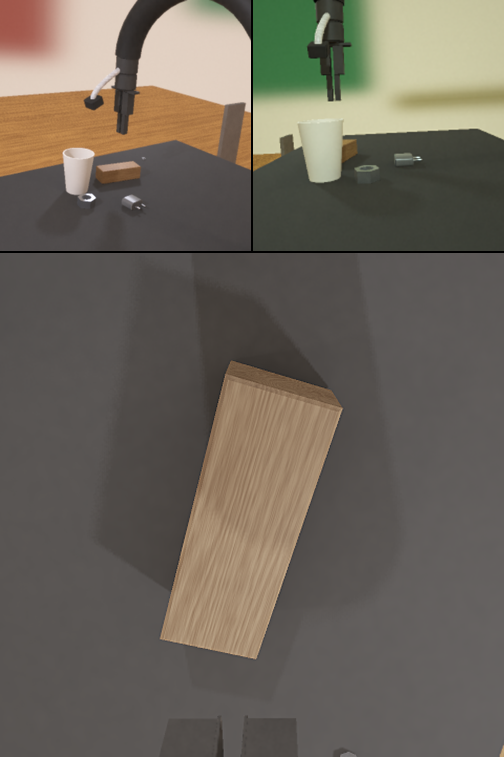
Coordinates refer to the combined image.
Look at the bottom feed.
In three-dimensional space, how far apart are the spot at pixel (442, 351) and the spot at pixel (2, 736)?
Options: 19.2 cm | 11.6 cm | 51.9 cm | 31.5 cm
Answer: 31.5 cm
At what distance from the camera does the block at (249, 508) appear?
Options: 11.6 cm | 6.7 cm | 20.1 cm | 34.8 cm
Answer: 20.1 cm
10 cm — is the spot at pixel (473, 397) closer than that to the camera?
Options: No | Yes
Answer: No
